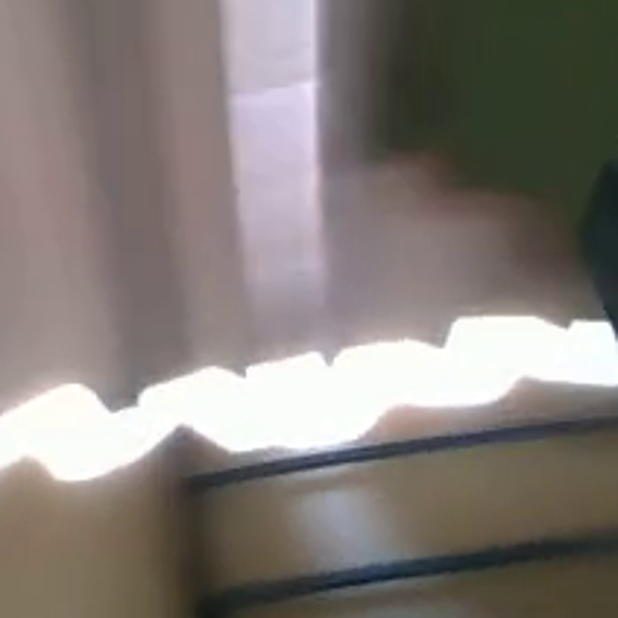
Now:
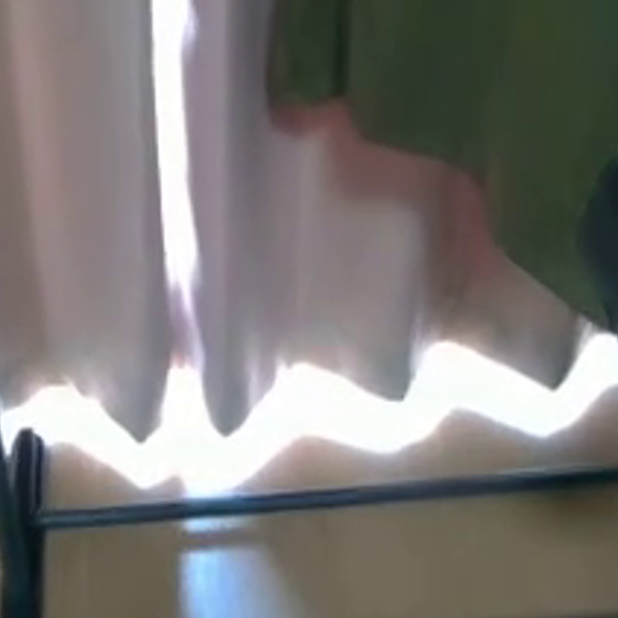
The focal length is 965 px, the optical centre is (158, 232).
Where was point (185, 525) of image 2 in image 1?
[308, 474]
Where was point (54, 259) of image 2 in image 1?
[195, 272]
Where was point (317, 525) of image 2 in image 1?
[419, 465]
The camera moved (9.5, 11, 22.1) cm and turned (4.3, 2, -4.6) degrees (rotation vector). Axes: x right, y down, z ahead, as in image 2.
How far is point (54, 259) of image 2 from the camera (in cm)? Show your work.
Same point in image 1: (195, 272)
Lens distortion: small
Corrected for the turn = (195, 272) rotated by (-4.3, -2, 4.6) degrees = (155, 346)
Parallax in x = 155 - 54 = 101 px
Pixels from centre = 155 - 158 = -3 px
Depth = (focal length * move right - pixels from centre * move ahead) / parallax = (965 * 9.5 - (-3) * 22.1) / 101 = (9167.5 - (-66.3)) / 101 = 9233.8 / 101 = 91.4 cm
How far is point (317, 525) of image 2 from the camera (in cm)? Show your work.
Same point in image 1: (419, 465)
Lens distortion: small
Corrected for the turn = (419, 465) rotated by (-4.3, -2, 4.6) degrees = (366, 560)
Parallax in x = 366 - 317 = 49 px
Pixels from centre = 366 - 158 = 208 px
Depth = (focal length * move right - pixels from centre * move ahead) / parallax = (965 * 9.5 - 208 * 22.1) / 49 = (9167.5 - 4596.8) / 49 = 4570.7 / 49 = 93.3 cm
